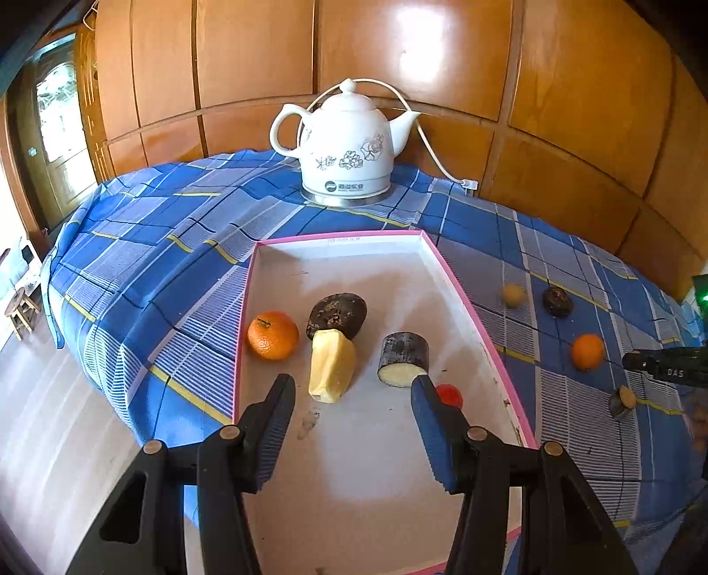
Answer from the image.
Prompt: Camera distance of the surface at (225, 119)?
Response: Around 21.4 inches.

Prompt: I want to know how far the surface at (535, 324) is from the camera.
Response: Around 10.0 inches.

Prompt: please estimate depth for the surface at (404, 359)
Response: Around 6.9 inches.

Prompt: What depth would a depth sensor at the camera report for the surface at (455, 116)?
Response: Around 15.8 inches.

